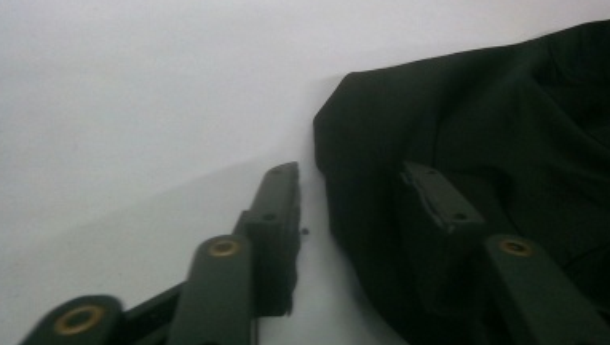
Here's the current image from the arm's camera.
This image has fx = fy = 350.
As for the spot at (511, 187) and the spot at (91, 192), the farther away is the spot at (511, 187).
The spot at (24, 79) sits 10.9 cm from the camera.
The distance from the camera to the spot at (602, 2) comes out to 25.4 cm.
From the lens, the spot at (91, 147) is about 10.6 cm away.
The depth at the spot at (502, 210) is 11.7 cm.
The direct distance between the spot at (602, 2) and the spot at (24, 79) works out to 36.0 cm.
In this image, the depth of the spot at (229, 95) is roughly 12.7 cm.
